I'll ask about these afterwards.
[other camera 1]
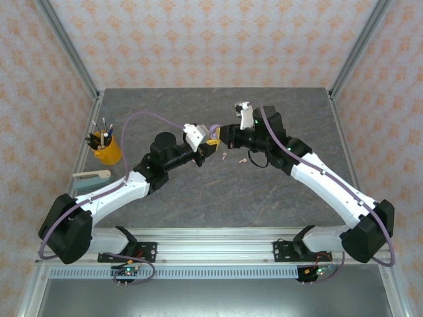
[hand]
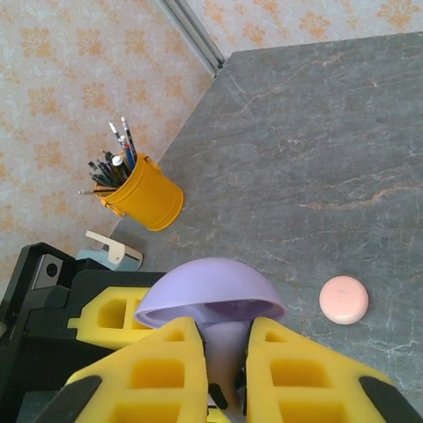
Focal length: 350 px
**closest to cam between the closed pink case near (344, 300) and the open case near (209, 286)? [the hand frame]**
The open case

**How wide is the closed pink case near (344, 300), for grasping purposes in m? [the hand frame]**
Roughly 0.048 meters

